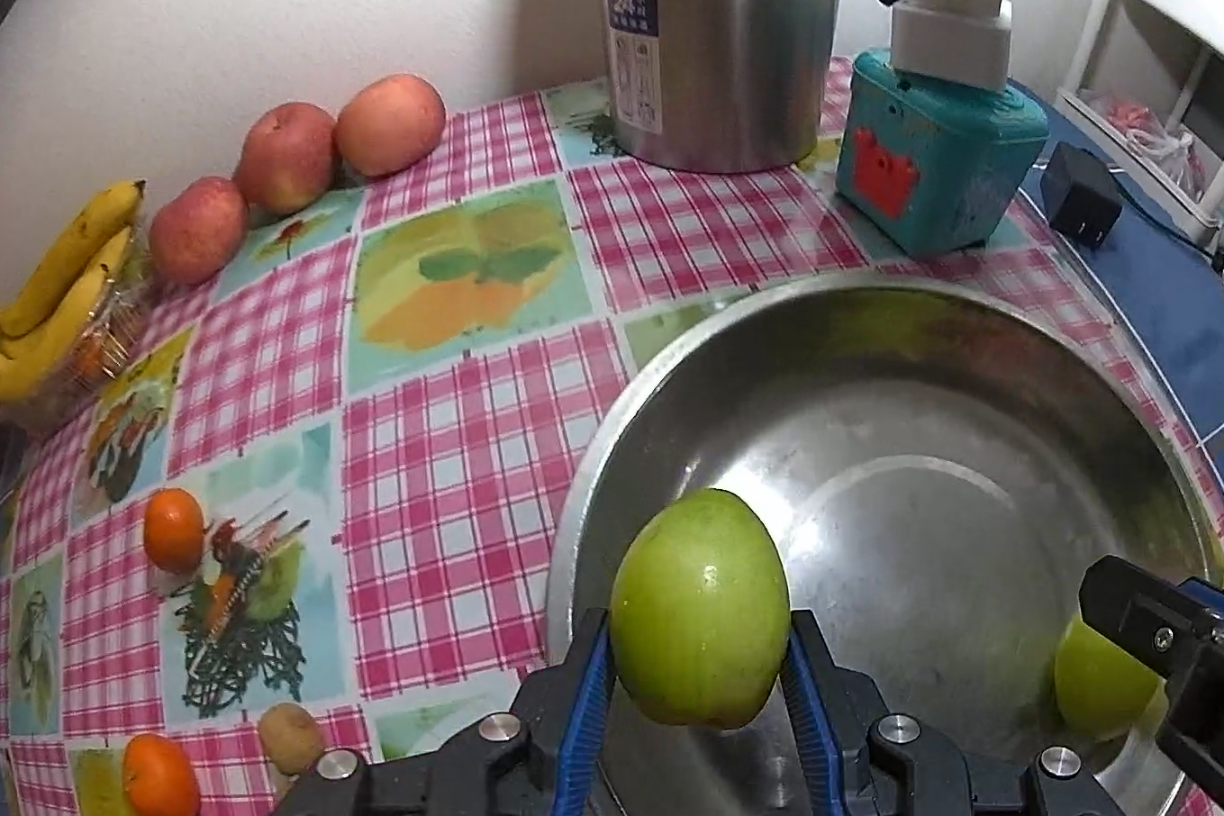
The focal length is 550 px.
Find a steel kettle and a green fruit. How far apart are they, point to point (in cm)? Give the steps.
Steel kettle: pixel (738, 56), depth ≈ 21.0 cm
Green fruit: pixel (699, 593), depth ≈ 9.6 cm
Gap in the image plane ≈ 22.5 cm
Depth gap = 21.0 − 9.6 = 11.4 cm
Total distance = √(gap in the image plane² + depth gap²) = √(22.5² + 11.4²) = 25.2 cm
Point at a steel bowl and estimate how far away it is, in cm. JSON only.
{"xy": [934, 463], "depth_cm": 19.3}
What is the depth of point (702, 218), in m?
0.25
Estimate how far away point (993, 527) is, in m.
0.18
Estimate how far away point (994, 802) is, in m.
0.06
